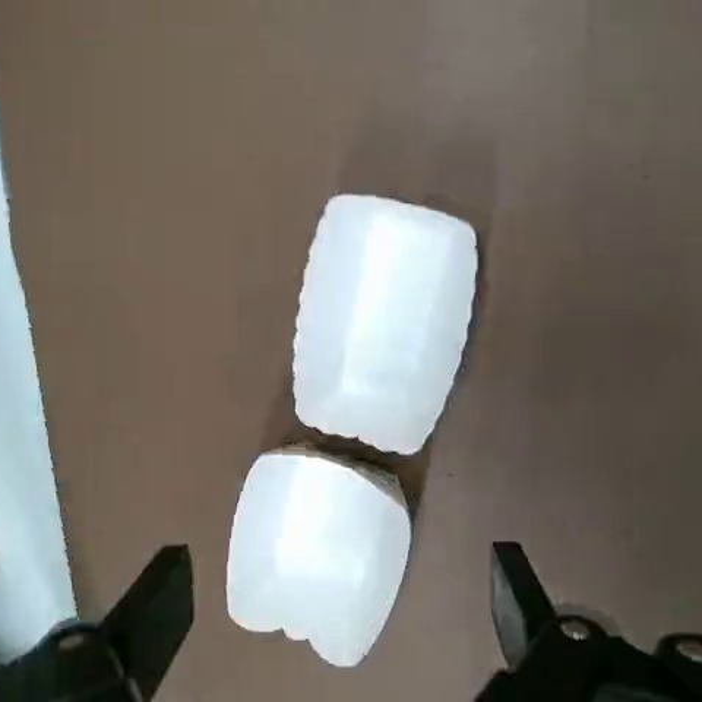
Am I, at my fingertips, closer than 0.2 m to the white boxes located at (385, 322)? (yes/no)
Yes
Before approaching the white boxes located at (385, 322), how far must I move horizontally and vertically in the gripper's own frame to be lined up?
Right 0.012 m; up 0.055 m
